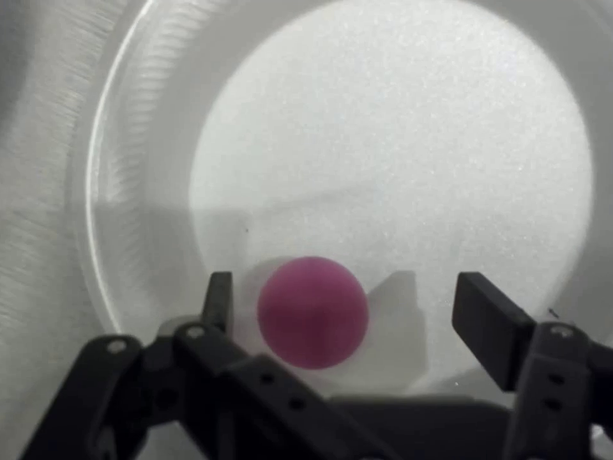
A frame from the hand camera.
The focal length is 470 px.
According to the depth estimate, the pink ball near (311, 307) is 0.162 metres from the camera.
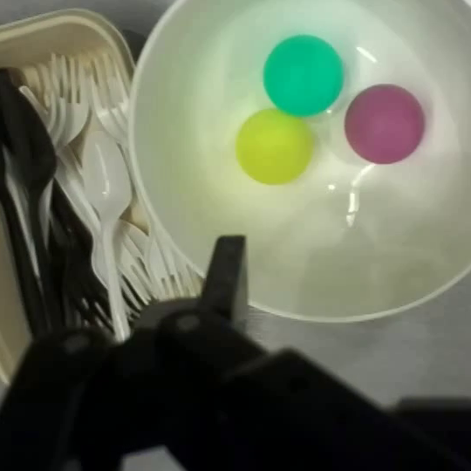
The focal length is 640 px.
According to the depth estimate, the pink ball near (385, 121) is 0.319 metres from the camera.
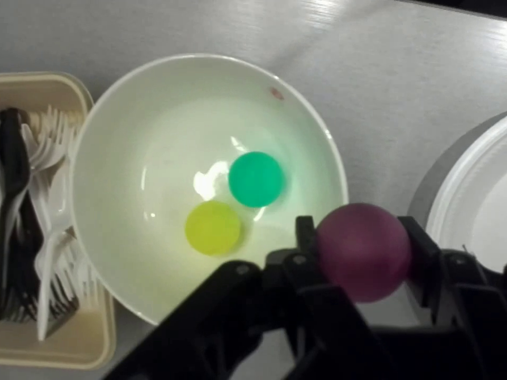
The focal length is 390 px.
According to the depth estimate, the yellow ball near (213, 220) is 0.287 metres from the camera.
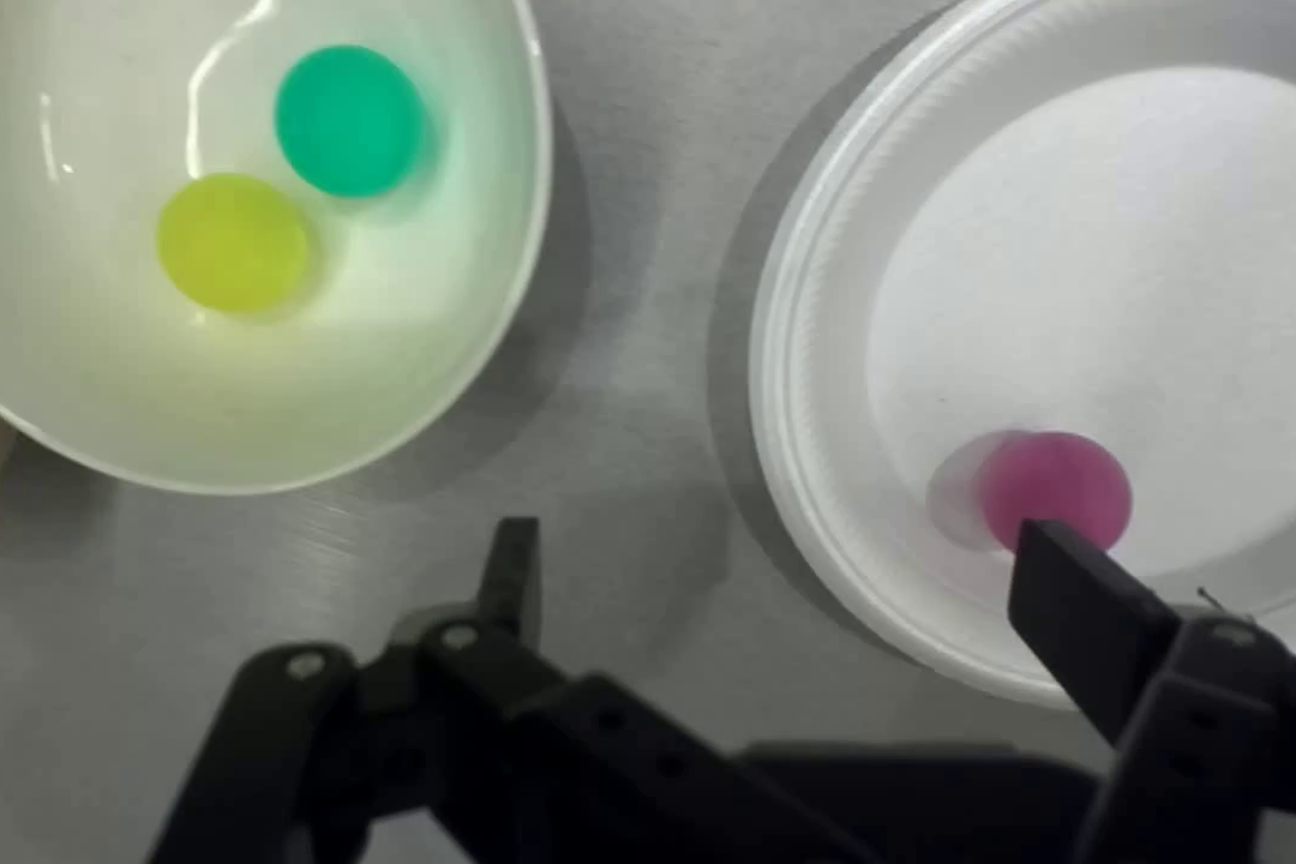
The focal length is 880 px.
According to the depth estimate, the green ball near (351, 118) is 0.243 metres from the camera.
